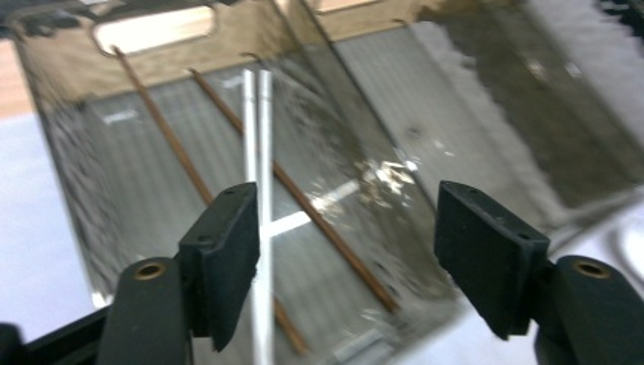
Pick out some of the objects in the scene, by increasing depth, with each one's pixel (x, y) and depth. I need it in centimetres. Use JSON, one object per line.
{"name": "white stick", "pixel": [249, 128], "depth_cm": 26.9}
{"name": "clear plastic bin", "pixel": [377, 104], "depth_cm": 30.8}

